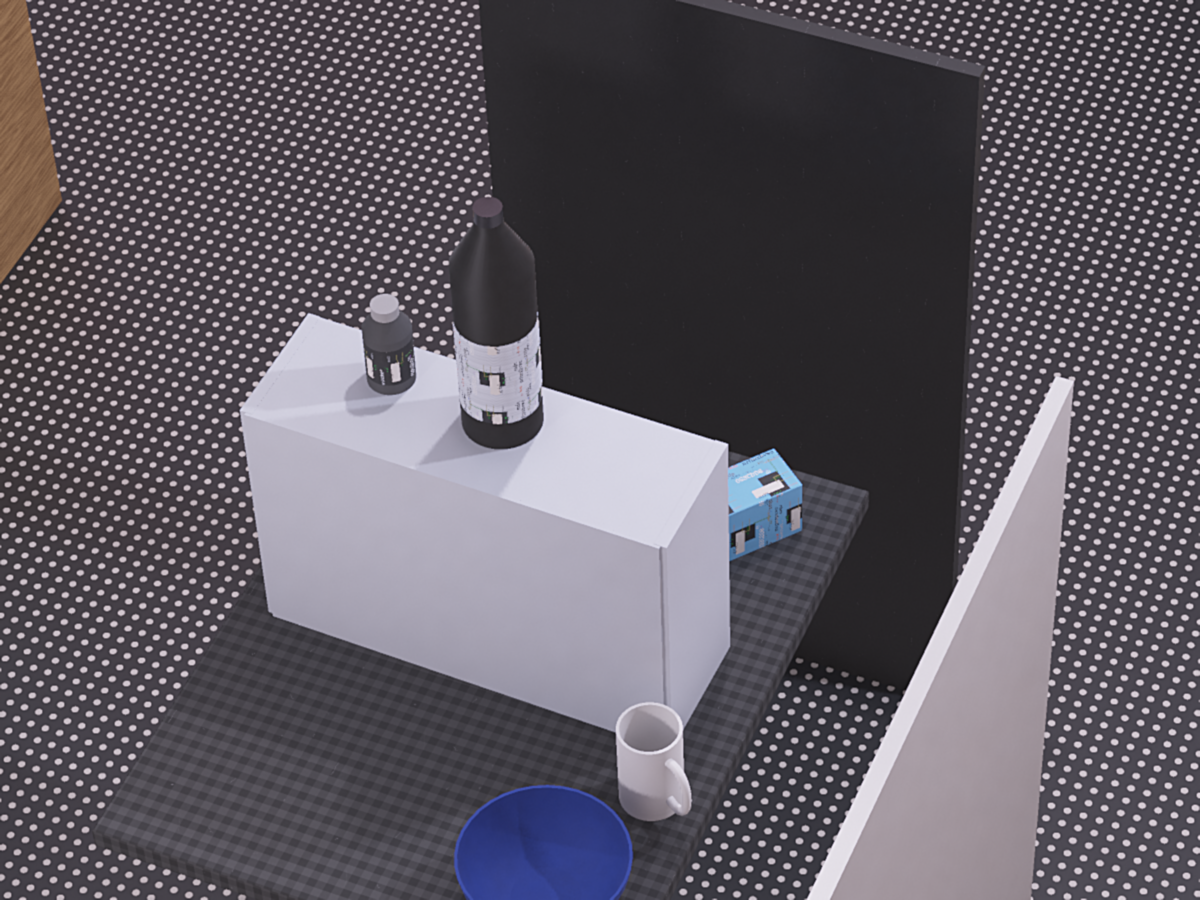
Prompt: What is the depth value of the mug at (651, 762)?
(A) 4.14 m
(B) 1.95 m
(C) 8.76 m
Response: (A) 4.14 m

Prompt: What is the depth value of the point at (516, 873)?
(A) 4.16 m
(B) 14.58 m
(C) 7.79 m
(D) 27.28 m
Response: (A) 4.16 m

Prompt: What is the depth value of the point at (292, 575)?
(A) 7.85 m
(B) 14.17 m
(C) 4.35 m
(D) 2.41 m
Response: (C) 4.35 m

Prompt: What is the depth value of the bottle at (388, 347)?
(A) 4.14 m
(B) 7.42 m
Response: (A) 4.14 m

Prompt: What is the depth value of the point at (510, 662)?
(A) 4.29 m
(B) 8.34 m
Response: (A) 4.29 m

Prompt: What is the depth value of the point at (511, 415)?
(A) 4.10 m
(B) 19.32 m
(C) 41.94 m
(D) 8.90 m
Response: (A) 4.10 m

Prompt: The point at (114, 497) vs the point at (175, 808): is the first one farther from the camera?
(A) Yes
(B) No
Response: (A) Yes

